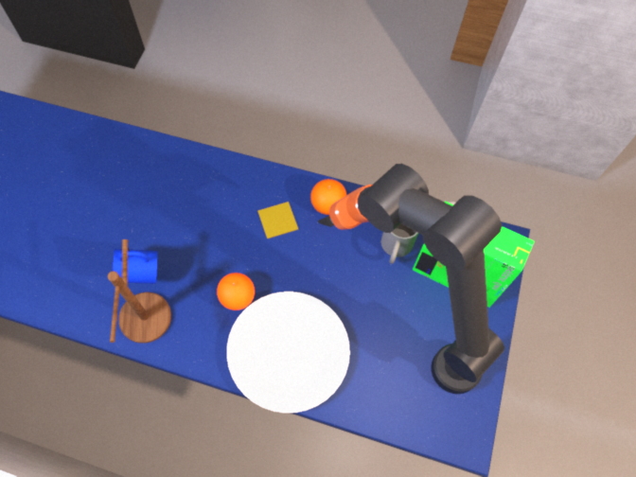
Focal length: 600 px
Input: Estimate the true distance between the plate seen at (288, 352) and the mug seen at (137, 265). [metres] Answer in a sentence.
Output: The distance of the plate seen at (288, 352) from the mug seen at (137, 265) is about 0.35 m.
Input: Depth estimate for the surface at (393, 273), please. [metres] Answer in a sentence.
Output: The camera is separated from the surface at (393, 273) by 1.28 m.
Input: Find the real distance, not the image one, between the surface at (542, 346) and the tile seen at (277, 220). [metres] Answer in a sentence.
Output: Going straight from the surface at (542, 346) to the tile seen at (277, 220) covers 1.32 m.
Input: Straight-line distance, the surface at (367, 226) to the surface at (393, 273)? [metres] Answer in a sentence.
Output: distance from the surface at (367, 226) to the surface at (393, 273) is roughly 0.12 m
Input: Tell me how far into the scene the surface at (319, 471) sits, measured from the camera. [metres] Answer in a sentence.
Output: The surface at (319, 471) lies at roughly 1.99 m from the camera.
